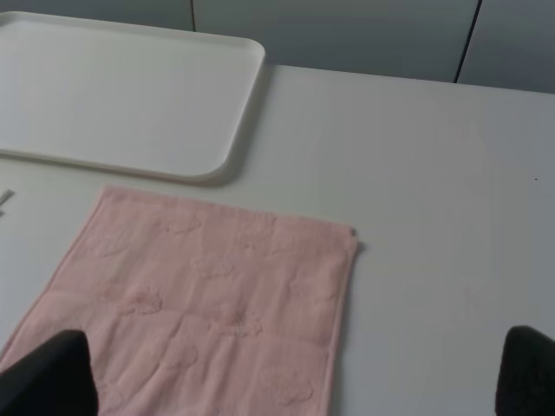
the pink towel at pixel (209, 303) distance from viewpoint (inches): 16.3
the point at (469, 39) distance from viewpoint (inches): 26.4
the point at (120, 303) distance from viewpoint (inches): 16.2
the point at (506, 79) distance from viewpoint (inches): 27.6
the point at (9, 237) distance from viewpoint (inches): 17.8
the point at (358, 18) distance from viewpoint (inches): 26.7
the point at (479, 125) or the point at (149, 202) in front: point at (149, 202)
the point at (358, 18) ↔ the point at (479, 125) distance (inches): 8.6
